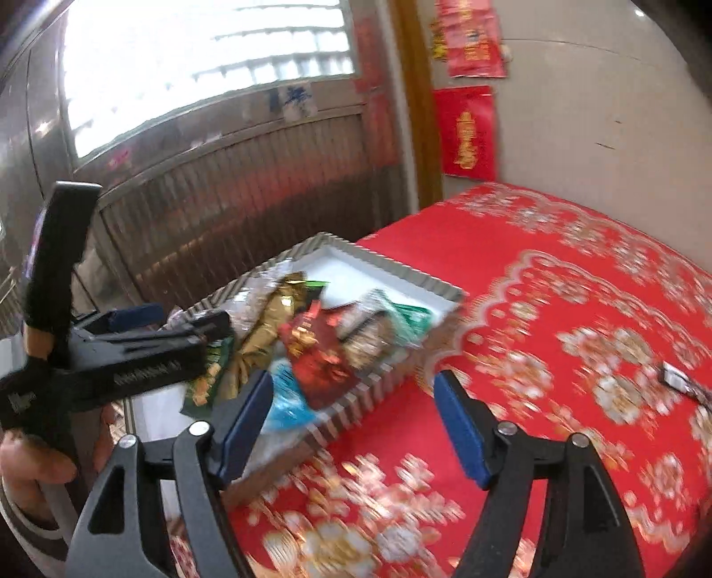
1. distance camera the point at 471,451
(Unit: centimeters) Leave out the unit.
7.1
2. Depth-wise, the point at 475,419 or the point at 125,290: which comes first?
point at 475,419
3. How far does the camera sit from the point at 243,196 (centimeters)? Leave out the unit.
47.9
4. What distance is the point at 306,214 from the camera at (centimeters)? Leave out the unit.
58.5
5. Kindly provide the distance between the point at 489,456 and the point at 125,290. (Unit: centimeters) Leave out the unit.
56.8
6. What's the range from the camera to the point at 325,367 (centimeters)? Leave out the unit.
19.2
